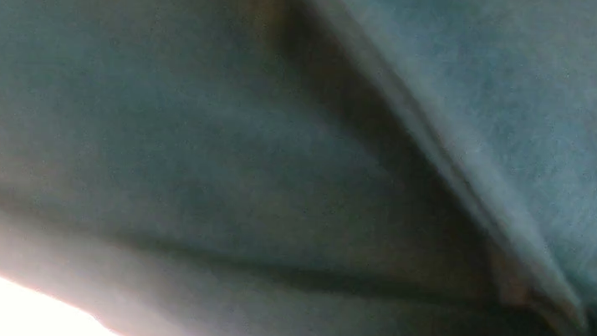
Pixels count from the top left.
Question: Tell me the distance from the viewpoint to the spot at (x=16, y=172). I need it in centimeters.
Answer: Approx. 13.9 cm

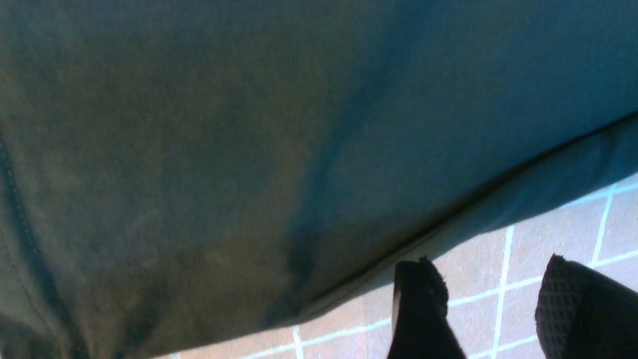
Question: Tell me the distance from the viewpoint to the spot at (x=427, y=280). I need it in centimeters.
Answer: Approx. 10.3 cm

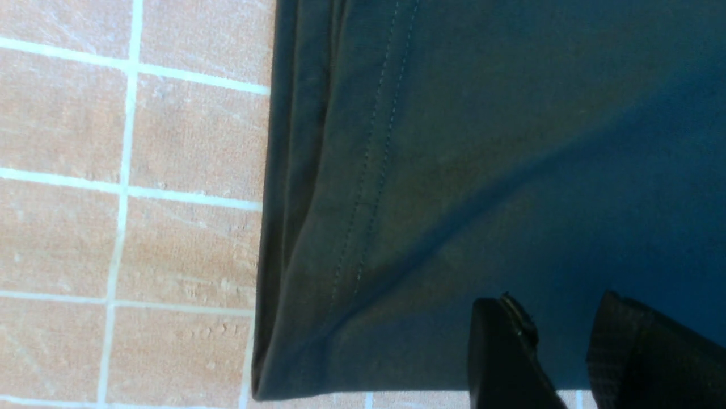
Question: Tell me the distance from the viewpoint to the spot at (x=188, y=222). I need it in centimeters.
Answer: Approx. 17.5 cm

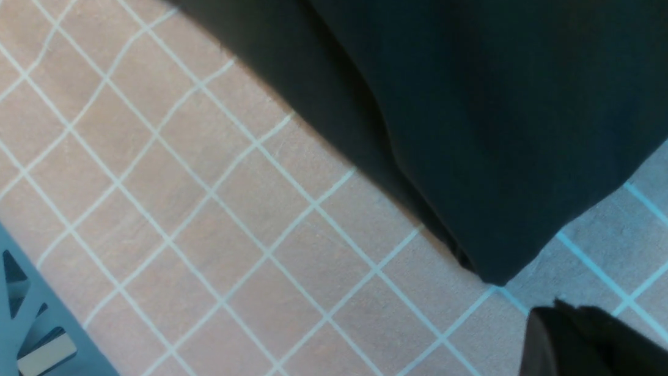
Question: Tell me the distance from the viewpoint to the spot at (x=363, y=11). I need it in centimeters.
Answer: Approx. 27.6 cm

